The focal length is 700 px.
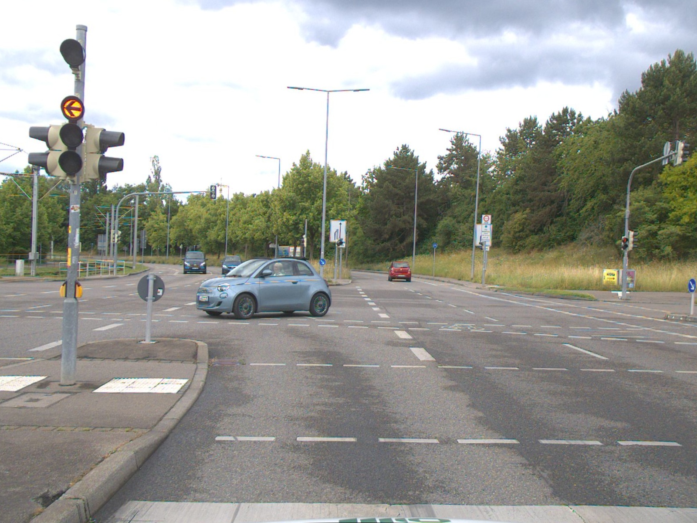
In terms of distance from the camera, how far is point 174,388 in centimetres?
797

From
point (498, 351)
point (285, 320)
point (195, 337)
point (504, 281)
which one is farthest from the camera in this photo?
point (504, 281)

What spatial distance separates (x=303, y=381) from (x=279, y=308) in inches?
373

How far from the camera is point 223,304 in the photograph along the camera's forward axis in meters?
17.8

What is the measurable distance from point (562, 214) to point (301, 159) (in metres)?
28.2

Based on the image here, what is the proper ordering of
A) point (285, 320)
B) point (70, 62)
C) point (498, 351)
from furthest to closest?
point (285, 320), point (498, 351), point (70, 62)

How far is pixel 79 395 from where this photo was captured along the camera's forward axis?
7.57 m

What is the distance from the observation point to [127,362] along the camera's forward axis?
32.5 feet

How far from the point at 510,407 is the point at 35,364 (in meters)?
6.45

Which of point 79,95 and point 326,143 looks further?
point 326,143

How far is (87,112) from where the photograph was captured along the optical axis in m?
7.86

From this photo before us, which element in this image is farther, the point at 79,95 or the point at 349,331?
the point at 349,331

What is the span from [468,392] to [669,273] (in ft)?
134

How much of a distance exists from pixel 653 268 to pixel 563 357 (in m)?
36.9

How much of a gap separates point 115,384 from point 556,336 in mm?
9423

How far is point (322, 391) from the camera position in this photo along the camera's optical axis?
8.17 meters

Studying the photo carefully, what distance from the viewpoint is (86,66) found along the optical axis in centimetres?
794

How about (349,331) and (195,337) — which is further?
(349,331)

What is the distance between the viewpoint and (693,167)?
48.5 meters

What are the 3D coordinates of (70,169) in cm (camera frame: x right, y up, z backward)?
(-302, 96, -768)

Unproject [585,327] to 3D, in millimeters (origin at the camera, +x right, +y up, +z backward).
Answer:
(5781, -1530, -17077)

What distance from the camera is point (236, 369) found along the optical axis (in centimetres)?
973

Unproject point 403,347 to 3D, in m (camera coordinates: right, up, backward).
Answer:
(0.96, -1.44, -12.34)
